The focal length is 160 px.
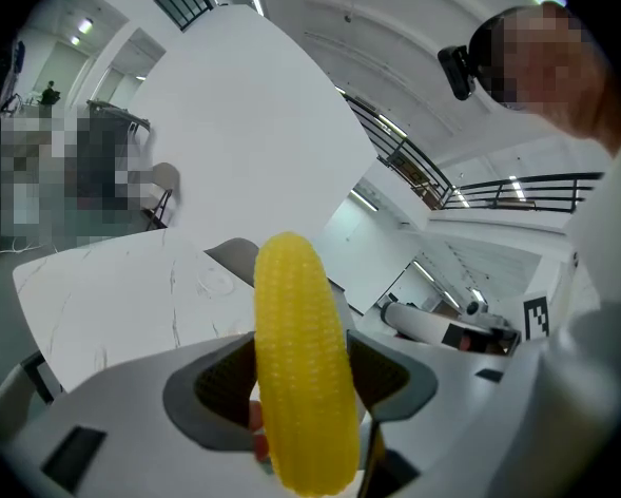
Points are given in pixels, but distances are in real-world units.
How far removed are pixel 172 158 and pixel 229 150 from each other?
0.790m

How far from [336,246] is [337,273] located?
76.0 centimetres

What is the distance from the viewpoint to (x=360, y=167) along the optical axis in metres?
1.363

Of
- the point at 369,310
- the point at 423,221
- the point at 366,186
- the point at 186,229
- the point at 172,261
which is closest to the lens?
the point at 172,261

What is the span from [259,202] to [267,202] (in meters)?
0.074

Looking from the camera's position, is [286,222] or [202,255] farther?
[286,222]

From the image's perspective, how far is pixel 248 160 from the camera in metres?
1.373

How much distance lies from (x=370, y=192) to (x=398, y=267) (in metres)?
2.231

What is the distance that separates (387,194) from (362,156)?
1708 millimetres

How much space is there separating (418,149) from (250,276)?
3.803m

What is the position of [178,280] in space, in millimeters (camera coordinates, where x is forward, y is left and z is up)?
(444, 454, -106)

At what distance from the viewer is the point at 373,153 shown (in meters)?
1.331

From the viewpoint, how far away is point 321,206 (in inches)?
56.76

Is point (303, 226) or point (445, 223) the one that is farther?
point (445, 223)

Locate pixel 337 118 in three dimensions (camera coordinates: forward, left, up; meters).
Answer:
(1.275, -0.274, 1.240)

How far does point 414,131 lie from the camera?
14.235 ft

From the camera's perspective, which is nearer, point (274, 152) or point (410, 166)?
point (274, 152)

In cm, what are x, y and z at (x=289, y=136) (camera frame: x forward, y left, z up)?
(132.2, 18.7, 106.4)

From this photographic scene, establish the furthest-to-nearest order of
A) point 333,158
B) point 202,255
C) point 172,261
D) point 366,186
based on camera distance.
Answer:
1. point 366,186
2. point 333,158
3. point 202,255
4. point 172,261

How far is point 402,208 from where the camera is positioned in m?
2.792

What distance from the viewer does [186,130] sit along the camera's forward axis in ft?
4.204

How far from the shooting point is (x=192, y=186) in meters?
1.416

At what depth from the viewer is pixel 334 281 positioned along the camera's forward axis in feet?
14.227
